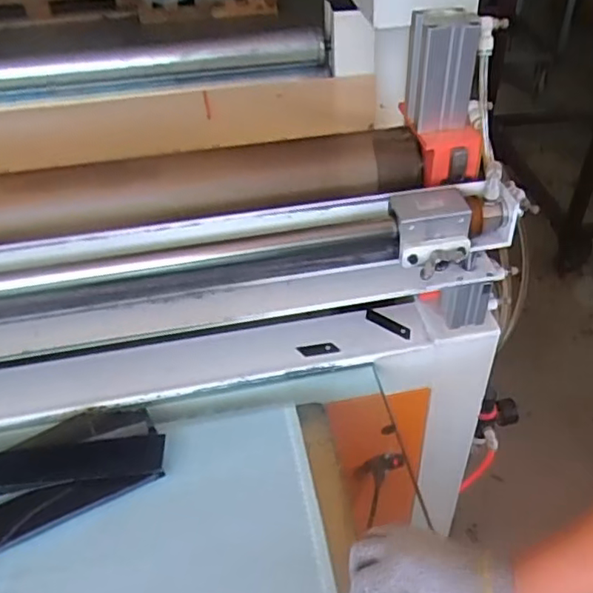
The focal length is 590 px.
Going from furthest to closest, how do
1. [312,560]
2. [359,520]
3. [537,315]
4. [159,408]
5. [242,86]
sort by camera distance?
[537,315]
[242,86]
[359,520]
[159,408]
[312,560]

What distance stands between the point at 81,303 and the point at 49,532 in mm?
212

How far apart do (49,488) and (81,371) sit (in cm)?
15.2

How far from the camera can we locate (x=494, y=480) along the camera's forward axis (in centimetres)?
141.5

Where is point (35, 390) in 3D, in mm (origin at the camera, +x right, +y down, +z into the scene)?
(-288, 105, 681)

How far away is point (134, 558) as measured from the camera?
1.729 ft

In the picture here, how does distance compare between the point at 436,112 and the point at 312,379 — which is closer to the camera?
the point at 436,112

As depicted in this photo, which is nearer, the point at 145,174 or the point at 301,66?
the point at 145,174

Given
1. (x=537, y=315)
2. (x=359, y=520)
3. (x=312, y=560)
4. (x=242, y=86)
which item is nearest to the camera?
(x=312, y=560)

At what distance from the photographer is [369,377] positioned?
2.272 ft

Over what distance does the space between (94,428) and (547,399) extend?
125.8 cm

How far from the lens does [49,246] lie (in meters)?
0.58

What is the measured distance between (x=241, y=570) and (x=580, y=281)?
72.02 inches

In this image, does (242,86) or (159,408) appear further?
(242,86)

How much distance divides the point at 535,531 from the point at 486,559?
1072 mm

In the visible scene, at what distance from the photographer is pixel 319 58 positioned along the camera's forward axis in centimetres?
108.6

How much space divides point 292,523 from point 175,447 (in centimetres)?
14.7

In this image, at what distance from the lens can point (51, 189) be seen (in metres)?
0.64

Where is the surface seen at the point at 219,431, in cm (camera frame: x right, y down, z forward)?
(-8.0, 14.3, 62.8)

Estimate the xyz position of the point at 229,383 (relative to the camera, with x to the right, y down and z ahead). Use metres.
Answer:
(-0.075, 0.099, 0.671)

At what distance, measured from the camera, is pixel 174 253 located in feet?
1.90

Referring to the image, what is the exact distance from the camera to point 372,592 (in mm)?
438

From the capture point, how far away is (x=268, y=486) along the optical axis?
0.58 m
